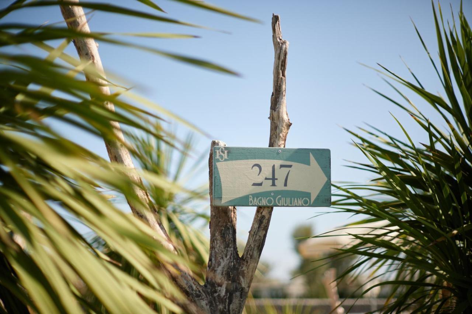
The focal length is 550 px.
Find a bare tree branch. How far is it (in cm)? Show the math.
Position in the image: (275, 141)
Endpoints: (249, 286), (279, 18)
Apparent size = √((279 - 249)² + (286 - 18)²) = 270 px
Actual size ≈ 92.0 cm
Depth = focal length × actual size / apparent size = 550 × 92.0 / 270 = 187.4 cm
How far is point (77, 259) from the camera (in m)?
1.044
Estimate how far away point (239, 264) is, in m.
1.769
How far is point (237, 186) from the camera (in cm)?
174.6
